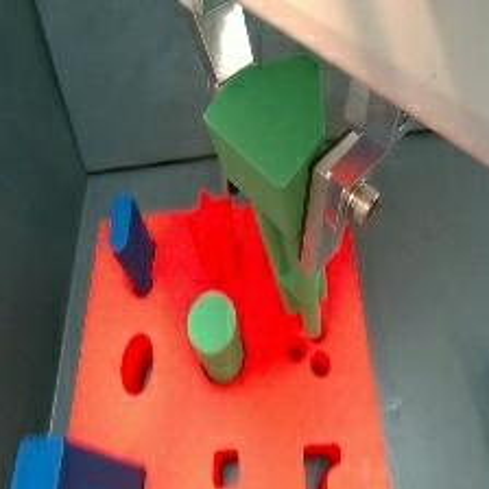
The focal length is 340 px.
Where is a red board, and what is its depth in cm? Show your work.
Position in the image: (293, 398)
Edge pixels: (77, 384), (374, 384)
Size in pixels = 374 - 77 = 297 px
True size ~ 22.9 cm
Depth = focal length * true size / size in pixels = 340 * 22.9 / 297 = 26.2 cm
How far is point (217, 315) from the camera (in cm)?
22.7
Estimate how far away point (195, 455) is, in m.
0.244
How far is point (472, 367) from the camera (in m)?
0.302
